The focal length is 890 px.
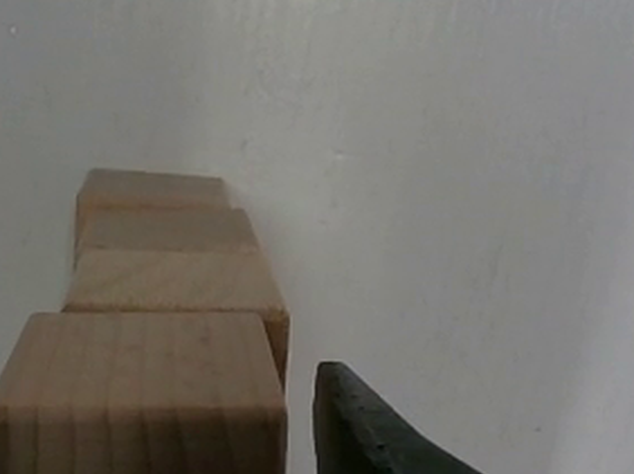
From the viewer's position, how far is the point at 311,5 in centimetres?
19.2

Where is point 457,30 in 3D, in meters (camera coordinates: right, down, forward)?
(0.030, -0.045, 0.199)

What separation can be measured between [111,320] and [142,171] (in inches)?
3.73

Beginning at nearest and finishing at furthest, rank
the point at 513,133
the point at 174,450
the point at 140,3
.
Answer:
the point at 174,450 → the point at 140,3 → the point at 513,133

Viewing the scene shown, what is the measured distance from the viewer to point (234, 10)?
19.0 cm

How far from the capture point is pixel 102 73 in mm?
189

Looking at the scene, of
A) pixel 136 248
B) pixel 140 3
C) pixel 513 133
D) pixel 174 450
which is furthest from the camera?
pixel 513 133

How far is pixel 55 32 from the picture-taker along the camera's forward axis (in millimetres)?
185

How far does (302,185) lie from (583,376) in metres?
0.086

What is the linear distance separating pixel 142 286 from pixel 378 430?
0.120 feet

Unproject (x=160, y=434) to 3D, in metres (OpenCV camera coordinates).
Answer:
(-0.015, 0.019, 0.084)

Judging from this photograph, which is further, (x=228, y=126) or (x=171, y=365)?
(x=228, y=126)

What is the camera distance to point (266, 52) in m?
0.193

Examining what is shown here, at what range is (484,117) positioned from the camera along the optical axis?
20.5 cm

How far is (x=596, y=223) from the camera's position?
0.215 meters

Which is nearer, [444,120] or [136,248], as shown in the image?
[136,248]

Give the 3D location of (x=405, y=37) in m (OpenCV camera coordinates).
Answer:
(0.019, -0.043, 0.197)

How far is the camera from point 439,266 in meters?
0.212

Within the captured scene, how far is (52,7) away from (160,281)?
0.091m

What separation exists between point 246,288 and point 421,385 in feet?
0.357

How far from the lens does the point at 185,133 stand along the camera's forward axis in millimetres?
195

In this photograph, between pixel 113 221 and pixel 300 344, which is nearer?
pixel 113 221
